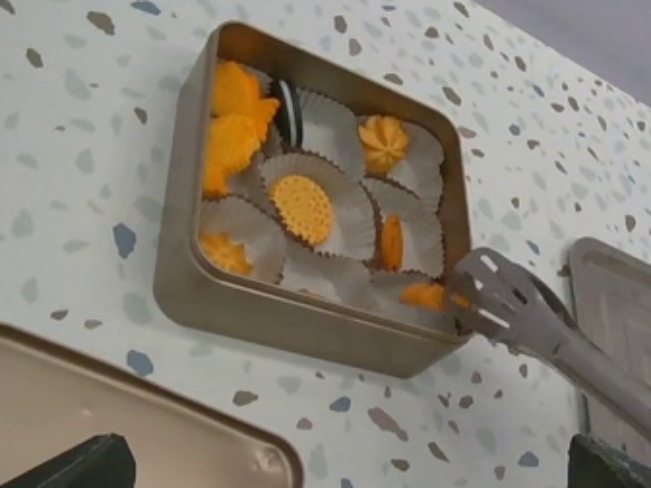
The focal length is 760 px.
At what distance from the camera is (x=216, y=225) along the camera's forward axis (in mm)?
447

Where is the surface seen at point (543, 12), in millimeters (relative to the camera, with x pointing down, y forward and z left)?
(-241, 800, -229)

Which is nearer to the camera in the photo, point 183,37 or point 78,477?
point 78,477

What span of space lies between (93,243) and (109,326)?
4.9 centimetres

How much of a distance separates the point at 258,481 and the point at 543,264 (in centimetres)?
32.3

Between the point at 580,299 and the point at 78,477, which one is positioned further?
the point at 580,299

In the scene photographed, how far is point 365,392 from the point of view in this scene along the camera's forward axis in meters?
0.457

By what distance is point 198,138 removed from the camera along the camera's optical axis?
425 millimetres

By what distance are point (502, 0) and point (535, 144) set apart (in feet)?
0.592

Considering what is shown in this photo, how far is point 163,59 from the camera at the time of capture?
0.515 m

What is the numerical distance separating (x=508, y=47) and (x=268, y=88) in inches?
13.40

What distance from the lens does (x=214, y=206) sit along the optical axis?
1.450ft

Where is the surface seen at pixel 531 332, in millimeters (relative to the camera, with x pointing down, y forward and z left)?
(50, 416, -116)

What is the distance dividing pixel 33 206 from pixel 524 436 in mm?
340

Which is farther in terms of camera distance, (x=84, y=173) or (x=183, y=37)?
(x=183, y=37)

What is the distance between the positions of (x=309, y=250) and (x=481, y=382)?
156 mm

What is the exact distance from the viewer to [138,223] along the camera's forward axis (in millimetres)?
440

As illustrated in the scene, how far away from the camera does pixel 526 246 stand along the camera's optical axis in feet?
2.003

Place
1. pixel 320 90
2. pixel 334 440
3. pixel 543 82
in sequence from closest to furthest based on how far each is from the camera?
pixel 334 440 < pixel 320 90 < pixel 543 82

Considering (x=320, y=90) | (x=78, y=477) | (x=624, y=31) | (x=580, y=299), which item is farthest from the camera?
(x=624, y=31)

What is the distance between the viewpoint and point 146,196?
0.452m

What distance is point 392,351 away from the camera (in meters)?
0.448

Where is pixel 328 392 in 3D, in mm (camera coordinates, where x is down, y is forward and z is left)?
(88, 444, -2)
